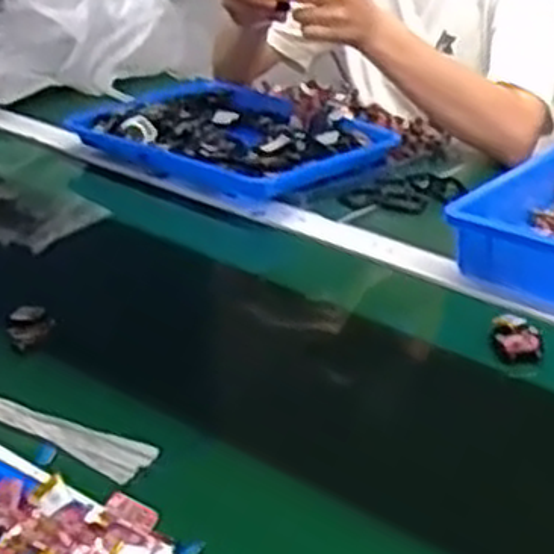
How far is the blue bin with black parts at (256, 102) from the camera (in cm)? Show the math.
Endpoints: (65, 120), (400, 139)
Actual span ≈ 38.0 cm
Span in the image = √((400 − 65)² + (139 − 120)²) = 336 px
Focal length ≈ 1050 px
Depth = focal length × actual span / span in the image = 1050 × 38.0 / 336 = 118.8 cm
